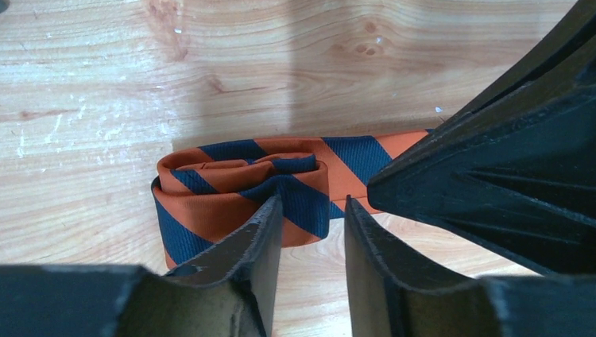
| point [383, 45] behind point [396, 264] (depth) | 89 mm. |
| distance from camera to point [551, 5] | 181 mm. |
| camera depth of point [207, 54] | 152 mm. |
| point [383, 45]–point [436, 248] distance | 127 mm. |
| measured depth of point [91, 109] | 149 mm. |
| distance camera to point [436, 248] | 210 mm. |
